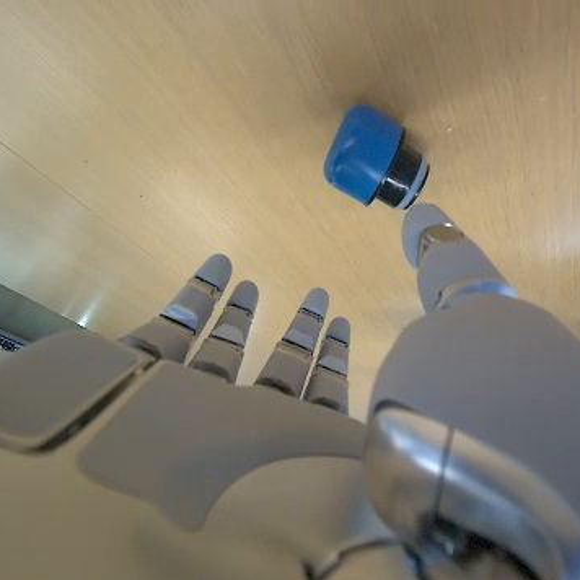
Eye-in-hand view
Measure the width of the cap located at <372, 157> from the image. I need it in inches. 2.1 in
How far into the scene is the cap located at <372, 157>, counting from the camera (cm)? 18.6 cm
